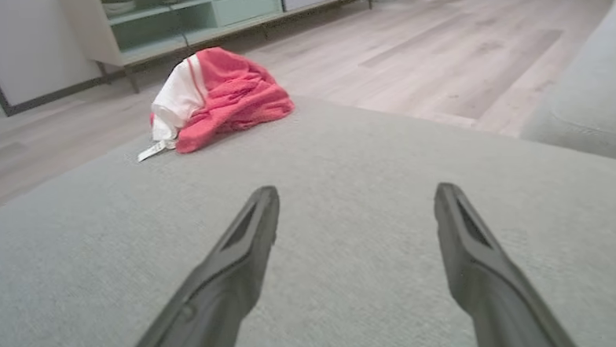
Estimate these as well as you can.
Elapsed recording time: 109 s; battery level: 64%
The TV cabinet near x=216, y=1 or the point near x=216, y=98, which one's closer? The point near x=216, y=98
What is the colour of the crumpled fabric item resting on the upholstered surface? The crumpled fabric item is red and white.
How far does the surface at x=521, y=98 sit from the surface at x=403, y=18? No need to be exact. Don't use digits. One hundred fifty-one centimetres
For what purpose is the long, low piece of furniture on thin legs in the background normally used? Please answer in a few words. Storing or displaying household items
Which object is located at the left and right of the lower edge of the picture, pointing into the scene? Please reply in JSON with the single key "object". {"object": "gripper fingers"}
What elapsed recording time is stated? 109 s
What's the distance between the TV cabinet near x=216, y=1 and the point near x=216, y=98? No need to be exact. Don't use digits. One hundred eighty-one centimetres
